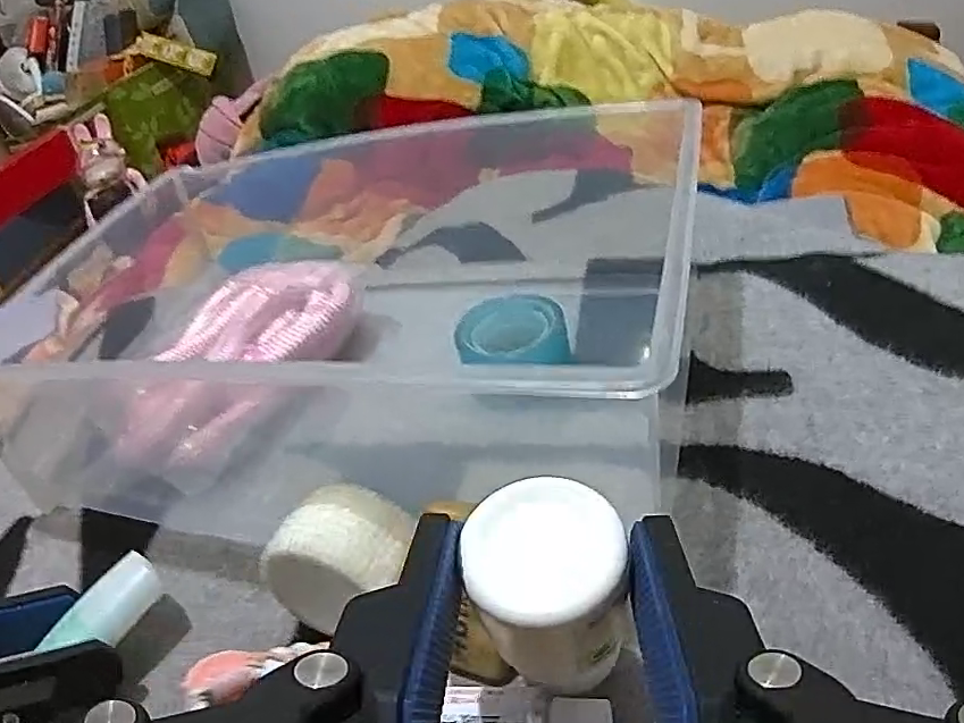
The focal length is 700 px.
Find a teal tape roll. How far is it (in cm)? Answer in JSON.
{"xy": [512, 335], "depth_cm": 23.9}
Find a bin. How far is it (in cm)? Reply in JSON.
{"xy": [664, 338], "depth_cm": 13.0}
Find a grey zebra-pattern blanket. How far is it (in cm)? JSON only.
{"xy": [948, 521], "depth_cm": 15.7}
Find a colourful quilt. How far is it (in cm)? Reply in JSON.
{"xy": [619, 56], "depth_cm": 76.1}
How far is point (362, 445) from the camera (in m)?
0.154
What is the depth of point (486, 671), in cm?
15.2
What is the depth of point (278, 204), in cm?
30.0
